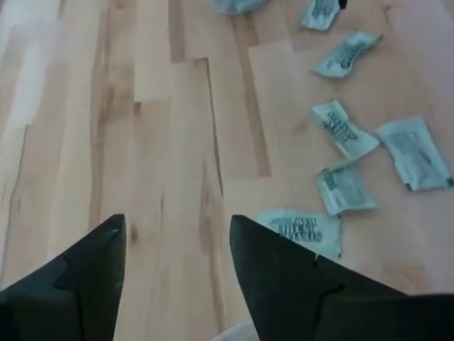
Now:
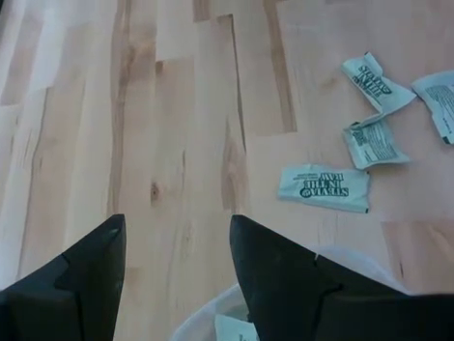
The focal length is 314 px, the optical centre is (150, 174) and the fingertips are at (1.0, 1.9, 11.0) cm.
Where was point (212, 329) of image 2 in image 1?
out of view
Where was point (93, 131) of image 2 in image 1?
[72, 173]
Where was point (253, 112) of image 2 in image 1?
[229, 155]
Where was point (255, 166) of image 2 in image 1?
[232, 210]
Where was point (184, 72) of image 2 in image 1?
[162, 114]
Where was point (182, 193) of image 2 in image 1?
[160, 237]
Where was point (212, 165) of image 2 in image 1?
[190, 209]
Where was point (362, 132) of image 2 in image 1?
[332, 177]
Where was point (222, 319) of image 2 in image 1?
out of view
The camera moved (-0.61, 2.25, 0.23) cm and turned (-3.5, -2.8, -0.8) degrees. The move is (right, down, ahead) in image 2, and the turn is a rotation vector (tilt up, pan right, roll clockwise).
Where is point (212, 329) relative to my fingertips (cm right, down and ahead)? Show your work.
Match in image 1: out of view, so can't triangulate
Depth by eye ≈ 22.9 cm
Right of the camera ≈ 4.5 cm
Down from the camera ≈ 11.5 cm
Offset = (right, down, depth) - fingertips = (4.5, 11.5, 22.9) - (1.0, 1.9, 11.0) = (3.5, 9.6, 11.9) cm
Between the fingers? no
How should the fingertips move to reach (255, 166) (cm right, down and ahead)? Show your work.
Match in image 1: (232, 210)
Lens distortion: small
Without the rotation = (232, 210) rotated by (3.5, 2.8, 0.8) degrees = (248, 192)
Parallax in y = 192 - 166 = 26 px
Pixels from centre = 192 - 174 = 18 px
Depth = (focal length * move down - pixels from centre * move ahead) / parallax = (314 * 2.25 - 18 * 0.23) / 26 = (706.5 - 4.14) / 26 = 702.36 / 26 = 27.0 cm
Right of the camera = (x - centre x) * depth / focal length = (255 - 150) * 27.0 / 314 = 9.0 cm
Down from the camera = (y - centre y) * depth / focal length = (166 - 174) * 27.0 / 314 = -0.7 cm
Offset = (right, down, depth) - fingertips = (9.0, -0.7, 27.0) - (1.0, 1.9, 11.0) = (8.0, -2.6, 16.0) cm
Between the fingers? no
